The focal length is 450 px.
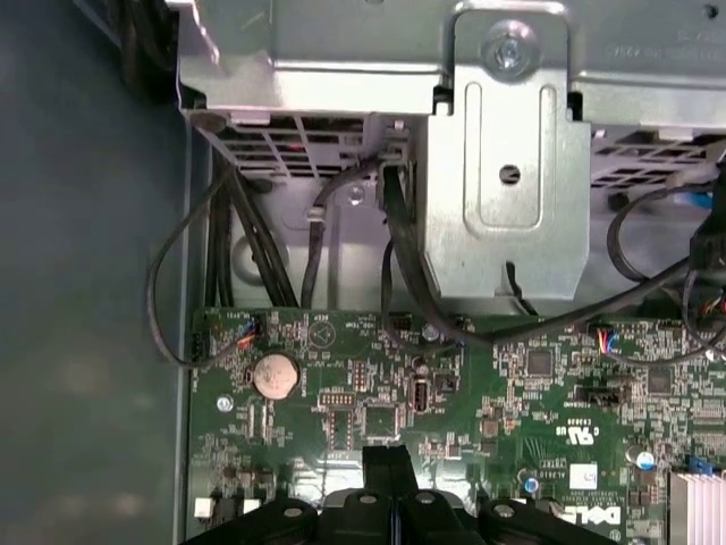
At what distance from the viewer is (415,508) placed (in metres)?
0.101

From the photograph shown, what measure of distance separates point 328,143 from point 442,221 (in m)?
0.059

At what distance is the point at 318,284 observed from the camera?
224 millimetres

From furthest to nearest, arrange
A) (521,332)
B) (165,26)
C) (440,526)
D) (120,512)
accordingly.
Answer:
(521,332) > (120,512) > (165,26) > (440,526)

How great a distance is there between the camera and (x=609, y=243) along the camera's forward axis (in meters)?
0.202

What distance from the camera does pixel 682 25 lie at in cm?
13.1

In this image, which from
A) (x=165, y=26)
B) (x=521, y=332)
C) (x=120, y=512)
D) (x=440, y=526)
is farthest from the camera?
(x=521, y=332)

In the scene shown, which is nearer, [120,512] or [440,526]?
[440,526]

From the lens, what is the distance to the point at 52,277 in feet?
0.360

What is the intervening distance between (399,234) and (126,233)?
9.0 centimetres

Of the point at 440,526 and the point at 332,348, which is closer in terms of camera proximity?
the point at 440,526

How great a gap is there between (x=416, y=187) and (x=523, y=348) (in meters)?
0.108

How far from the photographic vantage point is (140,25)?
0.122 meters

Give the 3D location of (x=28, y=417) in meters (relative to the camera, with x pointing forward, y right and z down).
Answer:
(0.103, -0.077, 0.032)

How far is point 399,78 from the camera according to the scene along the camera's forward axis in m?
0.131

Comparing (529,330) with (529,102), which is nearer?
(529,102)

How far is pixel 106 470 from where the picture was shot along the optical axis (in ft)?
0.456

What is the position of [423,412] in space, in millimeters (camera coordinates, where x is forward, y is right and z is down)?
(204, 28, 61)

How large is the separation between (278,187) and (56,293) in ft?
0.429

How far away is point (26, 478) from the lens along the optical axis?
0.336 ft

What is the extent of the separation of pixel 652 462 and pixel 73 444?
22.9cm

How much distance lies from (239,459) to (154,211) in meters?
0.117

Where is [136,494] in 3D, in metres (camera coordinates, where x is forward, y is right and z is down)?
(0.162, -0.082, 0.079)
